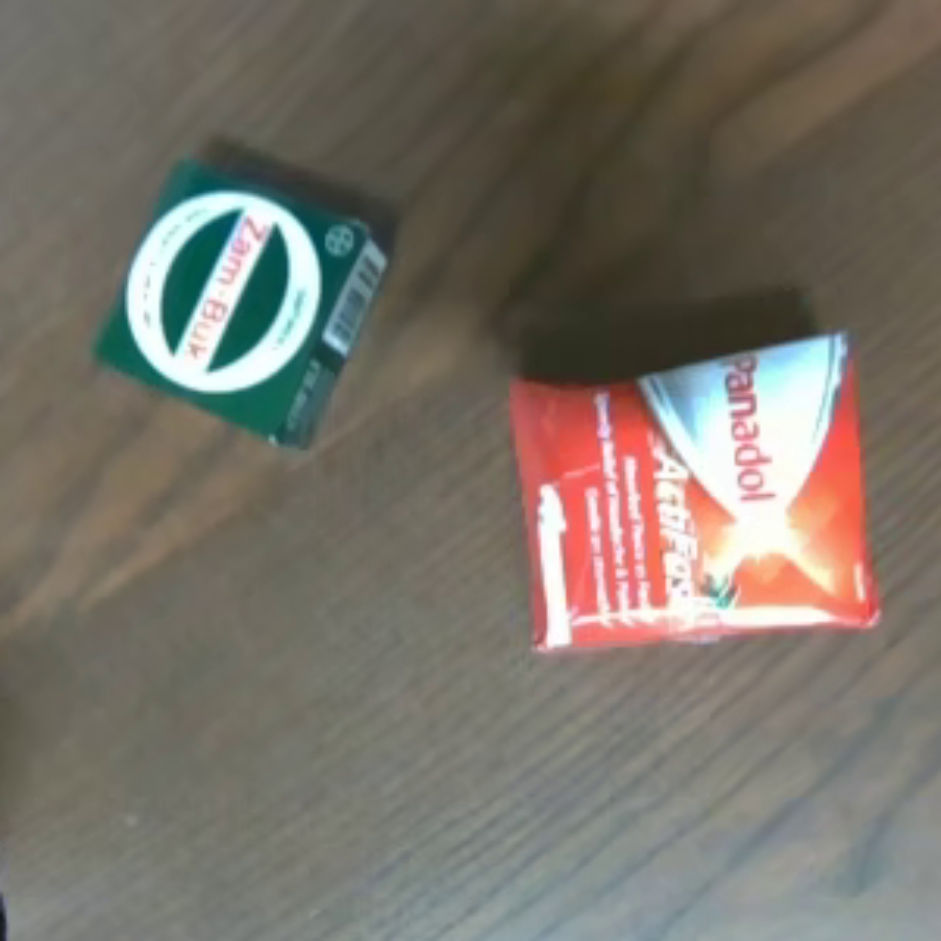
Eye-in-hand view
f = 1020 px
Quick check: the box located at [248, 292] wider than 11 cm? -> no
